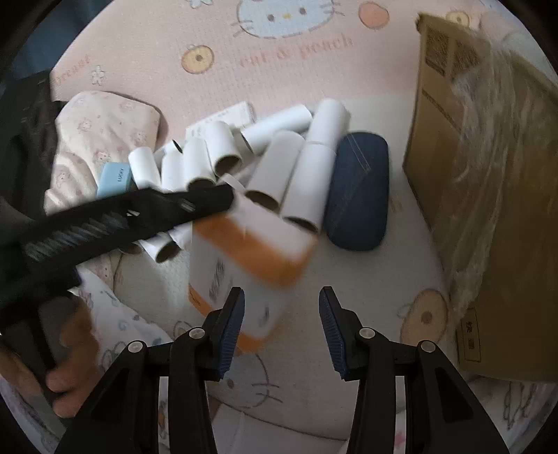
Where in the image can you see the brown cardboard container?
[471, 175]

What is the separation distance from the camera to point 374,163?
21.3 cm

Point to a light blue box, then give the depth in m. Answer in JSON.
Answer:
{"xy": [113, 180], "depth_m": 0.242}

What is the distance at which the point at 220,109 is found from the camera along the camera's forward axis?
0.368 meters

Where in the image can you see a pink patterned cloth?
(101, 140)

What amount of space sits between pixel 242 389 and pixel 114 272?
10.07 inches

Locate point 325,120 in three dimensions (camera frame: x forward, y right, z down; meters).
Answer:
(0.263, 0.064, -0.159)

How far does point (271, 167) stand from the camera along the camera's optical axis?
23.1 centimetres

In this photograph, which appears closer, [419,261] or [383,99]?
[419,261]

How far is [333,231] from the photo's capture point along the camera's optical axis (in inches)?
8.13

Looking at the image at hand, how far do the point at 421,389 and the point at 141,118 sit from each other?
1.765 ft

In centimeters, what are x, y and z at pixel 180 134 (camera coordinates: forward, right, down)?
(38.1, -20.7, -20.9)

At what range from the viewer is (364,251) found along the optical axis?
0.709 ft

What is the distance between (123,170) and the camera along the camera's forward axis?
251 millimetres

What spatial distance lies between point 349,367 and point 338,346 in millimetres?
16

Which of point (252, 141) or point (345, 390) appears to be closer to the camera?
point (345, 390)

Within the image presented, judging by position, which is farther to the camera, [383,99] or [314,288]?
[383,99]

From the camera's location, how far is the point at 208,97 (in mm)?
348

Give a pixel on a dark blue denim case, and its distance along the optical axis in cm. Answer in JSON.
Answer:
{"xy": [359, 196], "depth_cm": 20.3}

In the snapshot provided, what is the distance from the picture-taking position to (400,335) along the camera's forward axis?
168 millimetres

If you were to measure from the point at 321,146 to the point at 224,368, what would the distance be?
0.797ft
